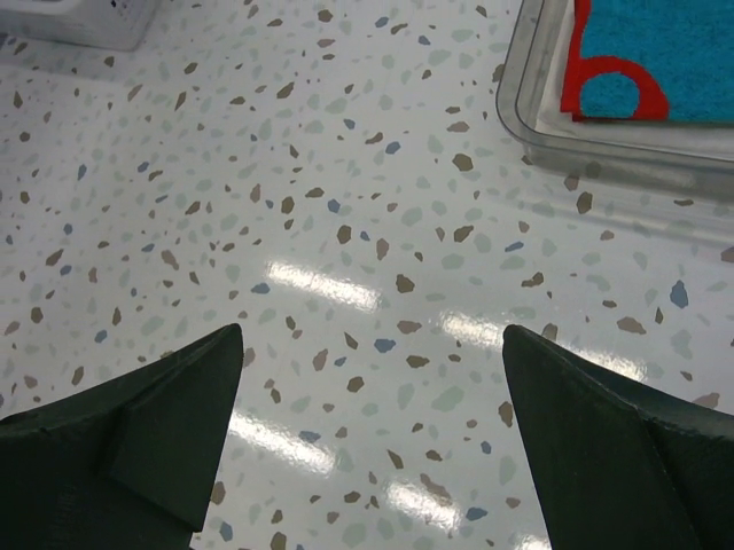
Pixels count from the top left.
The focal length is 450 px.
> Let me know the depth of pixel (26, 128).
(A) 36.3 centimetres
(B) 58.4 centimetres
B
> Let me know the depth of pixel (548, 352).
(A) 11.5 centimetres
(B) 6.1 centimetres
A
> Let me know the depth of pixel (463, 86).
(A) 21.8 centimetres
(B) 44.2 centimetres
B
> Let me know the depth of pixel (489, 267).
(A) 39.0 centimetres
(B) 84.3 centimetres
(C) 182.1 centimetres
A
